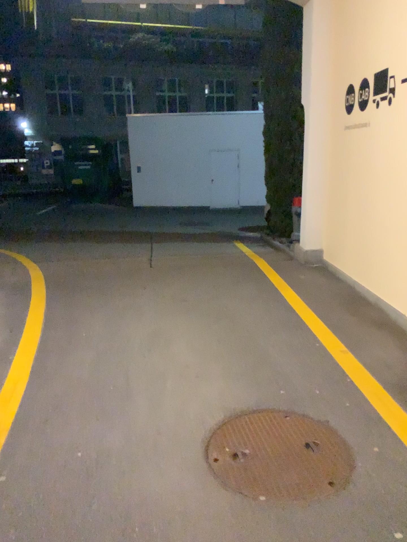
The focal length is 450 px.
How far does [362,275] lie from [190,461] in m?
3.15

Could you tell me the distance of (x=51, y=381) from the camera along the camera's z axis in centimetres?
308

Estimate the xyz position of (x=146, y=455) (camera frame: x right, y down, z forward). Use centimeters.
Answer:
(-29, 98, 230)

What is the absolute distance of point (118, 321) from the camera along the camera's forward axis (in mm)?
4148

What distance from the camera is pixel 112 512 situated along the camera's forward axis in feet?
6.31

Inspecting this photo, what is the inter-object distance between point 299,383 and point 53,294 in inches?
120

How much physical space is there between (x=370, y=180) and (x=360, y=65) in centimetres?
118

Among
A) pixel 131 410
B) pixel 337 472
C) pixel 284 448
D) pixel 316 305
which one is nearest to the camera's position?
pixel 337 472

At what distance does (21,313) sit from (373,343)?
3.30m

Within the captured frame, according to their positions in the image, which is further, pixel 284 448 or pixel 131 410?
pixel 131 410

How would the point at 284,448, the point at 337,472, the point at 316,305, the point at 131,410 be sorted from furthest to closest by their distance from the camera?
1. the point at 316,305
2. the point at 131,410
3. the point at 284,448
4. the point at 337,472

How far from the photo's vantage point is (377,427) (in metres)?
2.48

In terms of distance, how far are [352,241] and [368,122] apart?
1247 mm

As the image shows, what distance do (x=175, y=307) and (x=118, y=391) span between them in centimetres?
166

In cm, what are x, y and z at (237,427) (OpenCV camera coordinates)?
(20, 91, 251)

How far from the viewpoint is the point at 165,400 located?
111 inches

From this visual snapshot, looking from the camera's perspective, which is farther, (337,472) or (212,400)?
(212,400)

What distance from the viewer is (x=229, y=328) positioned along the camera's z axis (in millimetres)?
3969

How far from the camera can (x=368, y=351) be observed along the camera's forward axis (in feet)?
11.2

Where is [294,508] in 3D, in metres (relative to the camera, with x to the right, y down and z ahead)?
(0.40, 1.05, 1.93)

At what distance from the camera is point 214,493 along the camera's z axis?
2.02 m

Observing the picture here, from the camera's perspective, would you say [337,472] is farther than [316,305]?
No

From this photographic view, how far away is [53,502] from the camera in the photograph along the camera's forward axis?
199 cm
